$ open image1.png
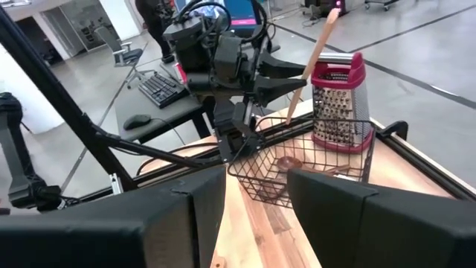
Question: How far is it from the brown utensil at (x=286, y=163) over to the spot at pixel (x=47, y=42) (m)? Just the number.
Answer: 6.54

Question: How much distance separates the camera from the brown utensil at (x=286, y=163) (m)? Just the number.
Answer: 0.68

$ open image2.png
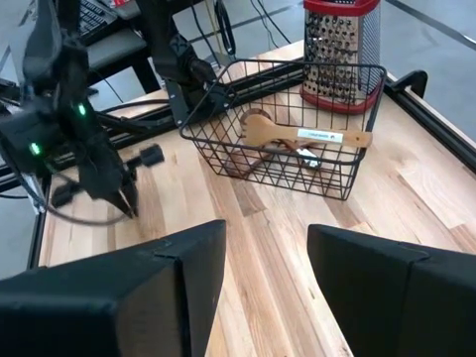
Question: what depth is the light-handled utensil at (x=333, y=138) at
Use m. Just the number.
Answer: 0.44

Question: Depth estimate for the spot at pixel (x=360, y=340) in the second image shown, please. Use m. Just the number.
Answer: 0.08

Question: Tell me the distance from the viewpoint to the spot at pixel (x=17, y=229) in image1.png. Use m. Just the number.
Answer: 0.04

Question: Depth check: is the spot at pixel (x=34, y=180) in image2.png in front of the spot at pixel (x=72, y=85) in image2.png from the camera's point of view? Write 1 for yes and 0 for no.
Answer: 0

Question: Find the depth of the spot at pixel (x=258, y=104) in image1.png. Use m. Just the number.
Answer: 0.39

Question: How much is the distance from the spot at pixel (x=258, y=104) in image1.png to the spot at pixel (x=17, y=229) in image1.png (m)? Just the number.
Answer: 0.36

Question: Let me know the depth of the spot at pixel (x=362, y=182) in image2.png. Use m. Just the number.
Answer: 0.53

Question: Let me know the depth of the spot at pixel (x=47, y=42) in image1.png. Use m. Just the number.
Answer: 5.18

